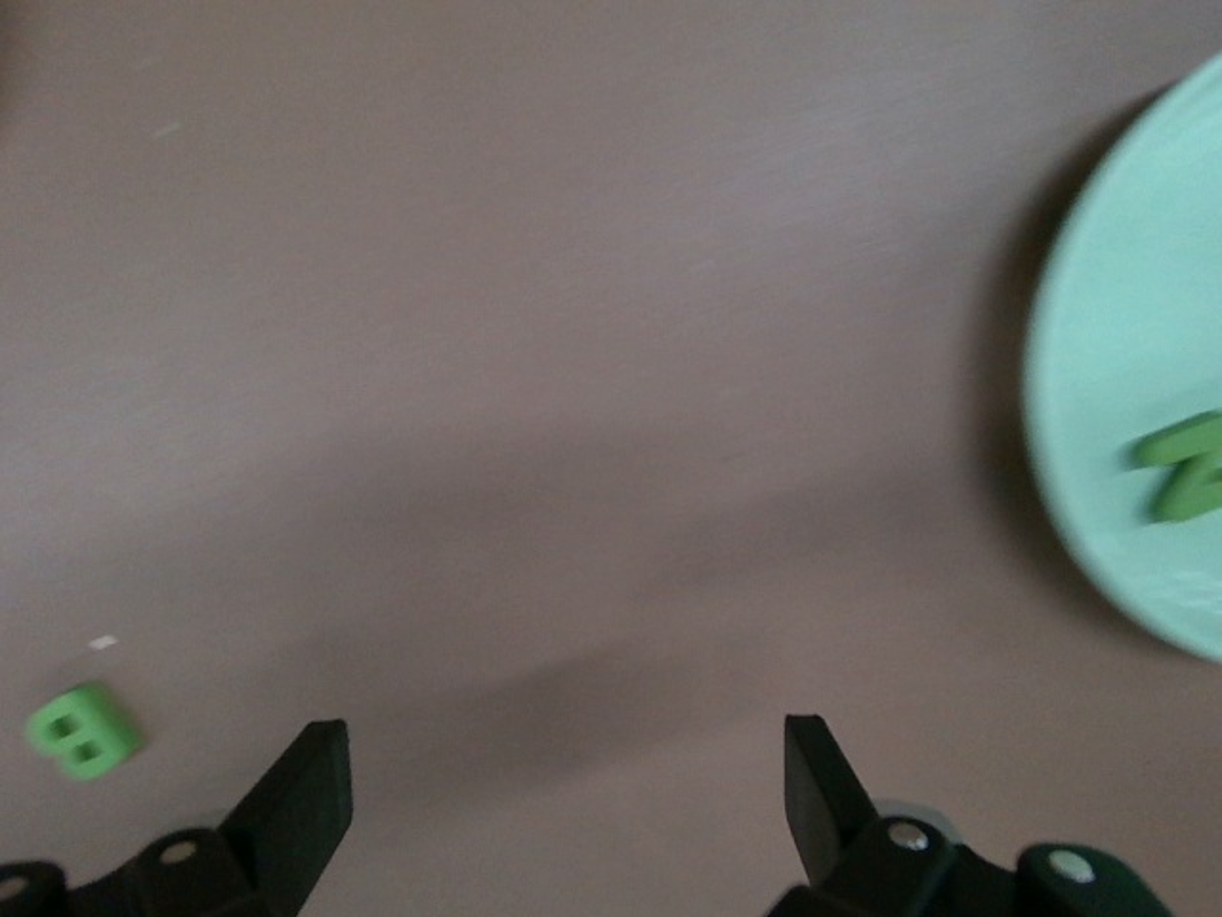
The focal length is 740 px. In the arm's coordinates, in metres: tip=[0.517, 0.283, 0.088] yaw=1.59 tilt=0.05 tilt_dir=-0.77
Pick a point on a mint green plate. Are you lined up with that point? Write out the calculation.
Mint green plate: pixel (1127, 325)
Where the gripper would land: (591, 594)
Gap right in the picture ≈ 0.173 m
Gap up in the picture ≈ 0.090 m
Picture right, in the arm's axes = (cos(yaw), sin(yaw)) = (cos(1.59), sin(1.59)) = (-0.019, 1.000)
Picture up, in the arm's axes = (-sin(yaw), cos(yaw)) = (-1.000, -0.019)
Move = gap right × picture right + gap up × picture up = 0.173 × (-0.019, 1.000) + 0.090 × (-1.000, -0.019) = (-0.093, 0.171) m
New position = tip + move = (0.517, 0.283) + (-0.093, 0.171) = (0.424, 0.454) m
Length of the move = √((-0.093)² + 0.171²) = 0.195 m
Lined up (within 0.02 m)? 0.195 ≥ 0.02, so no
